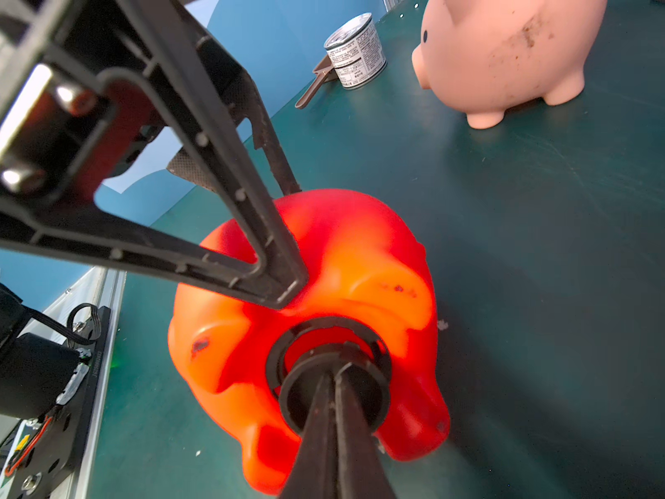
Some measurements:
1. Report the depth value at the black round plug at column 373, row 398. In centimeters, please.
9.0 centimeters
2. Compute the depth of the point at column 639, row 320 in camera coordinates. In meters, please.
0.121 meters
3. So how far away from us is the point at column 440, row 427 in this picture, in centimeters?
10.8 centimeters
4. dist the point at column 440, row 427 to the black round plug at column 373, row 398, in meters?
0.038 meters
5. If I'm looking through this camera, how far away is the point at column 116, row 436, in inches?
9.1 inches
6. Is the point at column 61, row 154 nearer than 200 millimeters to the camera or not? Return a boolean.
true
